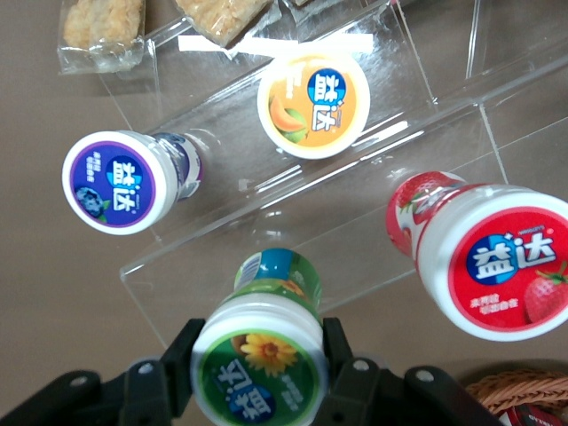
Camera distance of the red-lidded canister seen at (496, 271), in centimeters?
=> about 11.5 cm
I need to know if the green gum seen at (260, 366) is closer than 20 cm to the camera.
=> yes
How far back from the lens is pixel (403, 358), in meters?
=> about 0.383 m
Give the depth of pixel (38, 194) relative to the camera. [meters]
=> about 0.357 m
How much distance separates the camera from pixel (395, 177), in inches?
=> about 7.9 in
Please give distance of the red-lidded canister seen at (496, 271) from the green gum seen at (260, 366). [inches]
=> about 3.5 in
